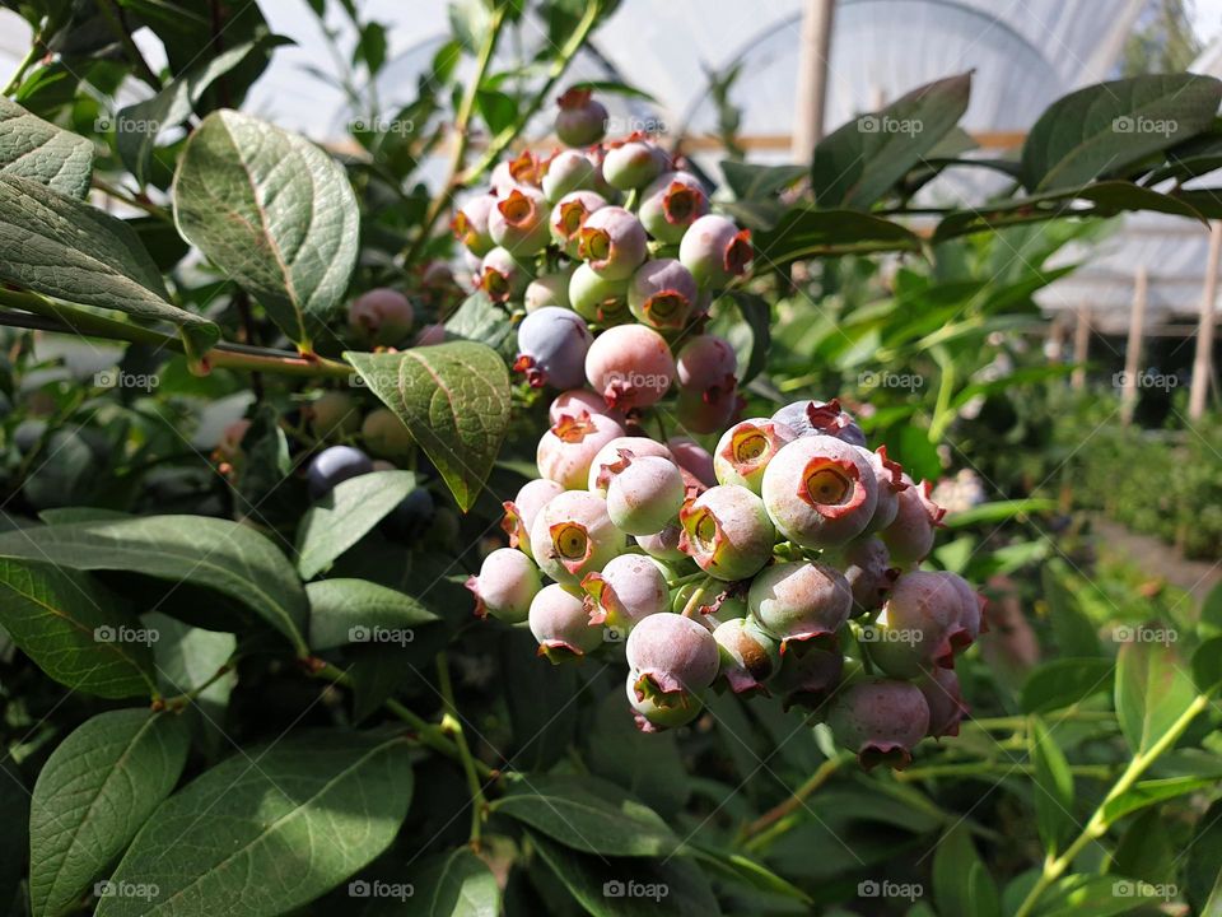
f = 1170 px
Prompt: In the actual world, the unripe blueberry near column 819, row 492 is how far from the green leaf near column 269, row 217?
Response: approx. 101 mm

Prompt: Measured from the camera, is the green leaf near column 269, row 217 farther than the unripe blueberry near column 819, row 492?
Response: yes

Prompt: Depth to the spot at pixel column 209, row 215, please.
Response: approx. 182 mm

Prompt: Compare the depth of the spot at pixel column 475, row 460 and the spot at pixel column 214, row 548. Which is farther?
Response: the spot at pixel column 214, row 548

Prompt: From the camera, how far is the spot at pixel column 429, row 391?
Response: approx. 155 mm

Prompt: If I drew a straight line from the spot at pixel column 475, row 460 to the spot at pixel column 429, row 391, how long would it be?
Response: approx. 12 mm

